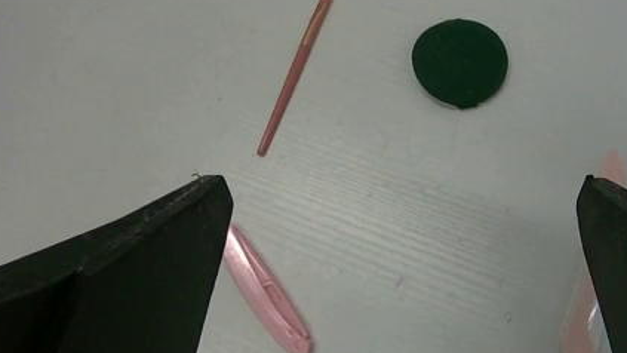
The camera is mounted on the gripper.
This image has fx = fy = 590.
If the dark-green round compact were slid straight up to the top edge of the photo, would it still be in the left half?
No.
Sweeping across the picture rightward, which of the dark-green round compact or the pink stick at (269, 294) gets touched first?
The pink stick.
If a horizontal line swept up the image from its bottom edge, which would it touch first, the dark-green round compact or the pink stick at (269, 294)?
The pink stick.
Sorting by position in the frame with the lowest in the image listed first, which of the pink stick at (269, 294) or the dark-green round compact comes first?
The pink stick.
